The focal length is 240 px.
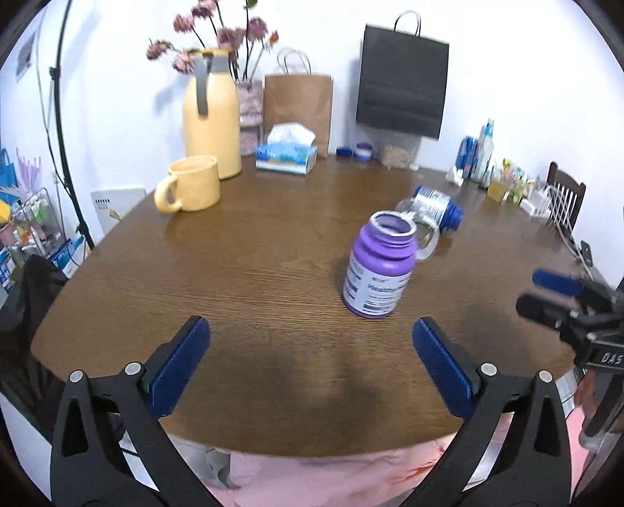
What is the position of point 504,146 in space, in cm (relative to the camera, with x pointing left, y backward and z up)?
(-80.4, -67.9, 42.1)

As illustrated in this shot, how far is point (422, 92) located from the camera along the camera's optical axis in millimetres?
516

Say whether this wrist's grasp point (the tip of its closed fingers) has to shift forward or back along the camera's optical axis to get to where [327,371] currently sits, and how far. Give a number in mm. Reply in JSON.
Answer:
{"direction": "forward", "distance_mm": 61}

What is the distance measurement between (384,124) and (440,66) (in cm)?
26.6

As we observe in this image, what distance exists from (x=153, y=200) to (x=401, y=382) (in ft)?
1.743

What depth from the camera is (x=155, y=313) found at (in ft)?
0.713

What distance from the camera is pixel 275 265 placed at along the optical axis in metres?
0.298

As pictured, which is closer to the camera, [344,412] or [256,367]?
[344,412]

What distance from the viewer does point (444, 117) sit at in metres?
0.665

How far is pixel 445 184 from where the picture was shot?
64.9 cm

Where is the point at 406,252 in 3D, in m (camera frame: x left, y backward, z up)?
(-0.085, -0.199, -0.004)

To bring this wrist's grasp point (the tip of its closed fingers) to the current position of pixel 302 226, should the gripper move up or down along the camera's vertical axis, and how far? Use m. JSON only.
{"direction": "up", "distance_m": 0.069}

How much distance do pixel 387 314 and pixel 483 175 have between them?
82.4cm

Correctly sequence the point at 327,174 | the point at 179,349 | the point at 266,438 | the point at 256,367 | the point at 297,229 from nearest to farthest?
the point at 179,349 < the point at 266,438 < the point at 256,367 < the point at 297,229 < the point at 327,174

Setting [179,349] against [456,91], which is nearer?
[179,349]

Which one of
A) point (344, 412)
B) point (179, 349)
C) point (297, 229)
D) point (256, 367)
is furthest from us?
point (297, 229)

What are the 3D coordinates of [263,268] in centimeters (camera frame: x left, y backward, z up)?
(5.8, -29.2, -2.5)

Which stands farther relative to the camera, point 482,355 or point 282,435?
point 482,355

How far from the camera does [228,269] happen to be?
28.6cm

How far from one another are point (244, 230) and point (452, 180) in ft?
2.177

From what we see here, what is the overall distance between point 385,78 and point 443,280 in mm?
558

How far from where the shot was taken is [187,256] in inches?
11.72

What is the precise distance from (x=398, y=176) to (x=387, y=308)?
521 mm

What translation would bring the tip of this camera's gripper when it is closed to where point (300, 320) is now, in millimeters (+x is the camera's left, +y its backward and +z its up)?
(10, -104, -38)

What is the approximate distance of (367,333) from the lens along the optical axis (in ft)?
0.742

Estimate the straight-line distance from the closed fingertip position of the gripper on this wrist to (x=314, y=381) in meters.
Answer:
0.095

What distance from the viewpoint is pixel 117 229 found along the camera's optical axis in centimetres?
33.2
